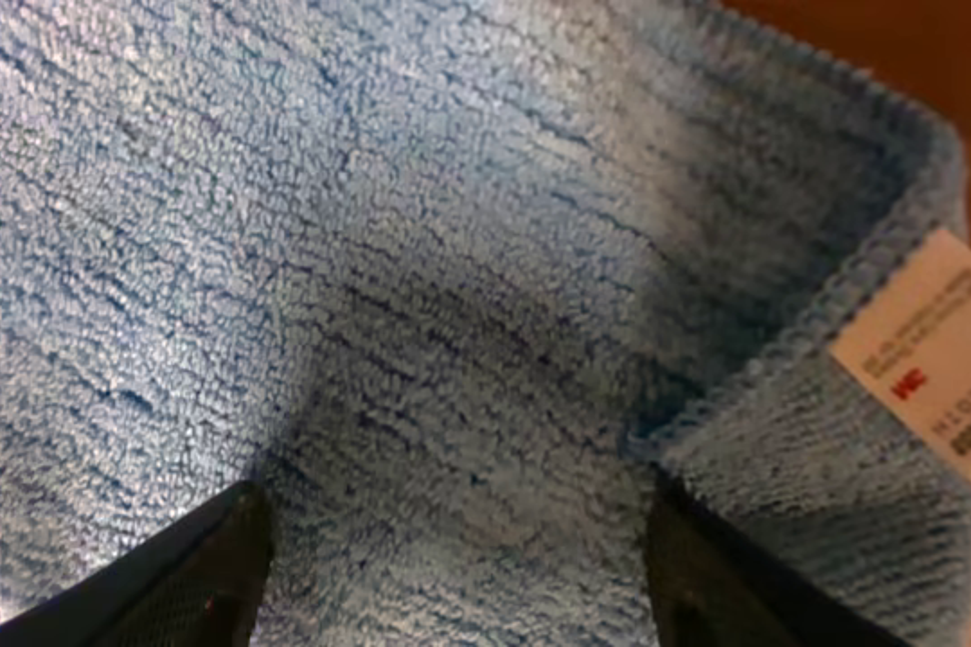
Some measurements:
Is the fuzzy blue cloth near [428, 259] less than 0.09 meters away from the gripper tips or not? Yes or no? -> Yes
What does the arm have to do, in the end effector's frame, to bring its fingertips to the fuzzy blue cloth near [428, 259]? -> Left by 0.004 meters, up by 0.042 meters and forward by 0.016 meters
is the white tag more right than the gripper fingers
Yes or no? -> Yes
